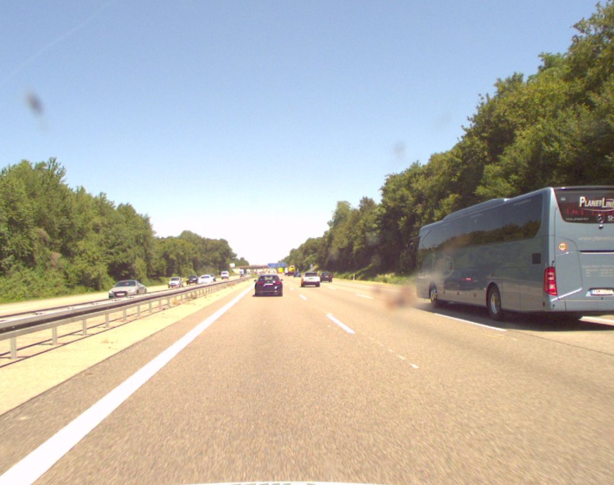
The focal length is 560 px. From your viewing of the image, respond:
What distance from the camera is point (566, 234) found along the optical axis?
1302cm

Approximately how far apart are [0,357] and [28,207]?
2332 inches

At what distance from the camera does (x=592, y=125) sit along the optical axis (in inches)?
1196

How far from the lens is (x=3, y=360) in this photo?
943 centimetres

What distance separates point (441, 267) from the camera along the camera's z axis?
22.0 meters

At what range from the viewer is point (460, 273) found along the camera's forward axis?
1973 centimetres

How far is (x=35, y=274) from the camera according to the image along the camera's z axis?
2443 inches

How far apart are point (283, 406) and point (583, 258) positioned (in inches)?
358

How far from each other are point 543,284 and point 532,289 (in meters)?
0.62

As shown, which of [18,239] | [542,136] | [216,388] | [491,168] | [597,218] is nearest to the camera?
[216,388]

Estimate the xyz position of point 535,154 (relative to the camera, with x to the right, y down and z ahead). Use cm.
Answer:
(1480, -562, 3882)

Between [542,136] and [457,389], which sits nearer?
[457,389]

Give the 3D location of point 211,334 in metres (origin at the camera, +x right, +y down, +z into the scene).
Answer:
(-2.34, 2.19, 13.28)

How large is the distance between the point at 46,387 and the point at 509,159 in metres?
38.2

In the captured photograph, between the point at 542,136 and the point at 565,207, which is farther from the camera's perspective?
the point at 542,136

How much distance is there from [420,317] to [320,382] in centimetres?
1049

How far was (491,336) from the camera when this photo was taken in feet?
40.6

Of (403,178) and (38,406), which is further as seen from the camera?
(403,178)

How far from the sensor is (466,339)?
12.1 metres

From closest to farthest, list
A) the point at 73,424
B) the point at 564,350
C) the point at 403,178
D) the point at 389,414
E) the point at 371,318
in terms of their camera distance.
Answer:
the point at 73,424 < the point at 389,414 < the point at 564,350 < the point at 371,318 < the point at 403,178

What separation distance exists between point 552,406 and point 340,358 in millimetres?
3949

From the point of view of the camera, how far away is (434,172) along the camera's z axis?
236ft

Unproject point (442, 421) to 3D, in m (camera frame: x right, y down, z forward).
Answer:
(1.31, 1.76, 5.62)
